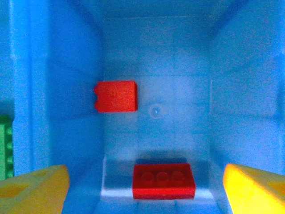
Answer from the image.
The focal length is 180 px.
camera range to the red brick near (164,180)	17.3 centimetres
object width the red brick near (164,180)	3.5 centimetres
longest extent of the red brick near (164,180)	6.2 centimetres
